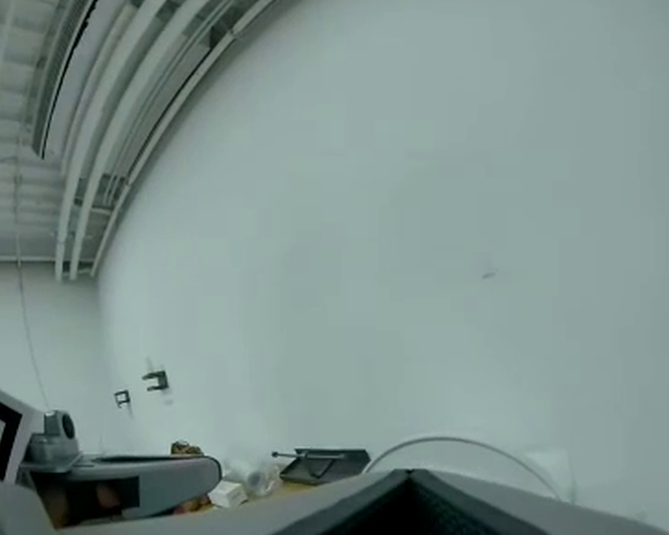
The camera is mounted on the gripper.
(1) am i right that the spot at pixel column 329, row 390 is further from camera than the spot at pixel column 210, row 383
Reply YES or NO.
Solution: NO.
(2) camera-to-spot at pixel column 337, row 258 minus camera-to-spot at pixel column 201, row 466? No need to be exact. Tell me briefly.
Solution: About 556 mm further away.
